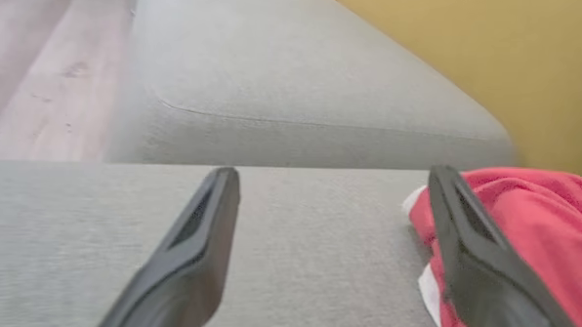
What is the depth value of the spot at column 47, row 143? 105.1 cm
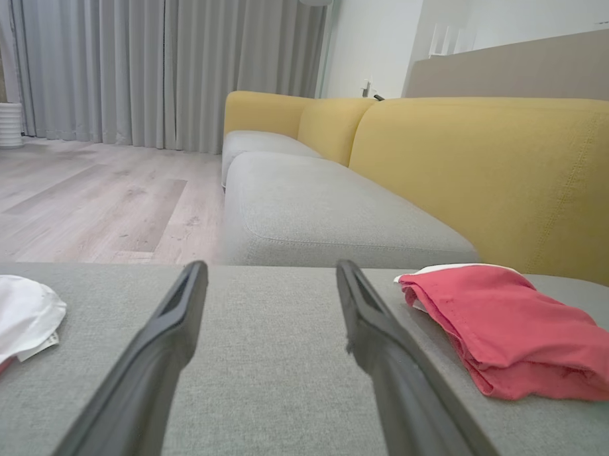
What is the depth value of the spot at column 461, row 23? 177.2 cm
